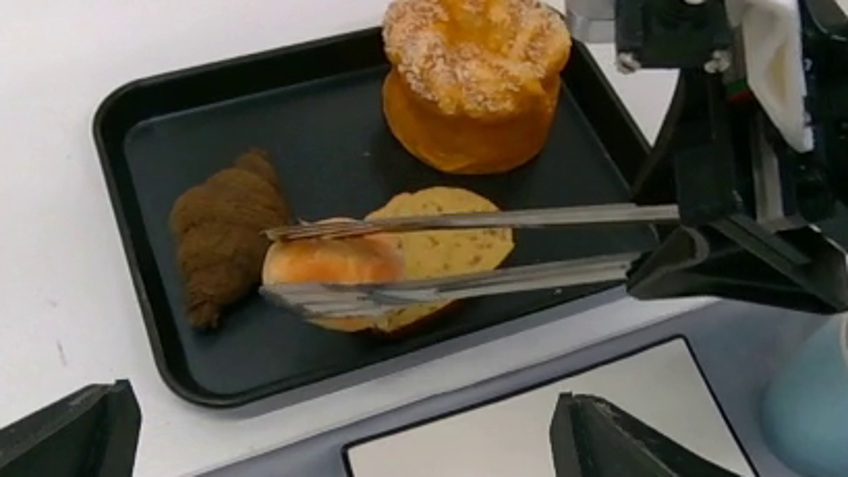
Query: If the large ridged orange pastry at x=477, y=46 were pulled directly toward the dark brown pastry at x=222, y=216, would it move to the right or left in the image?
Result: Left.
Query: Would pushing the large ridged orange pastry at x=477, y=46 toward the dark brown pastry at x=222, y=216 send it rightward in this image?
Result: No.
